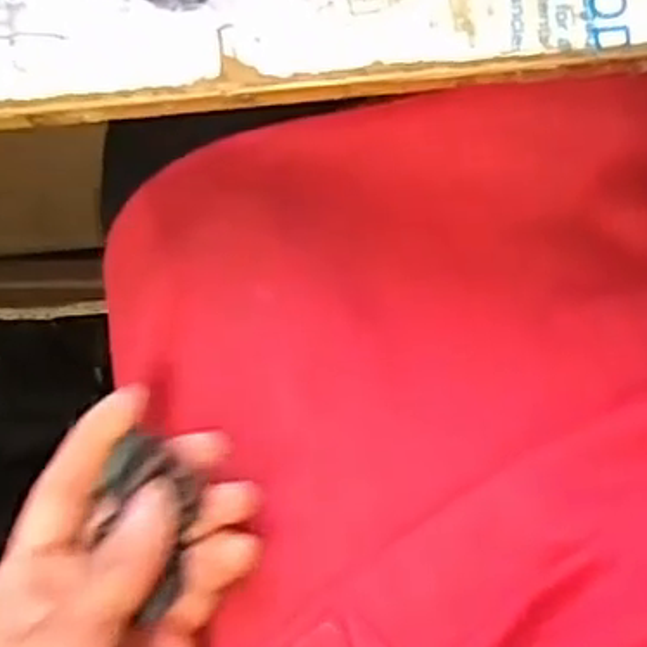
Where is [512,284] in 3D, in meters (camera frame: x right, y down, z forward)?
(0.081, -0.017, 0.439)

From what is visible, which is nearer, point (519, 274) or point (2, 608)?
point (2, 608)

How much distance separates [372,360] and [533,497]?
0.084 m

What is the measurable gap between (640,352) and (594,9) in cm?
14.7

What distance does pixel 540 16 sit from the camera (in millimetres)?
347

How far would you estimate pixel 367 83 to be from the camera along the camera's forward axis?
35.8 cm

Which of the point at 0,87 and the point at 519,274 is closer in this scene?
the point at 0,87

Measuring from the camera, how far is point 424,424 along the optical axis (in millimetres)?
399

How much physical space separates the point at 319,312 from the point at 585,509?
0.129 meters

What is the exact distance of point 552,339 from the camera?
427mm

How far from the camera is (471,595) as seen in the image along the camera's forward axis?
35.6 cm

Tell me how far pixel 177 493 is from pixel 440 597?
0.096 meters

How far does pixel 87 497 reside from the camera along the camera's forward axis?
0.384 metres

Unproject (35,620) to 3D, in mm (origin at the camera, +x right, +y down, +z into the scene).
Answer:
(-89, 92, 347)

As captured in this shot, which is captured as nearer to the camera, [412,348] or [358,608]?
[358,608]

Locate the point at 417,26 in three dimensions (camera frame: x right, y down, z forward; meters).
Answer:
(0.033, -0.105, 0.354)

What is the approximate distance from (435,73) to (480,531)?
0.527ft

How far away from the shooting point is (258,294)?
0.419 meters

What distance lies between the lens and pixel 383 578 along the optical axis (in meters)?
0.369

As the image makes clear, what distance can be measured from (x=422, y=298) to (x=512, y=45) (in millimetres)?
122

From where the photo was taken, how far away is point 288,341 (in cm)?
41.3
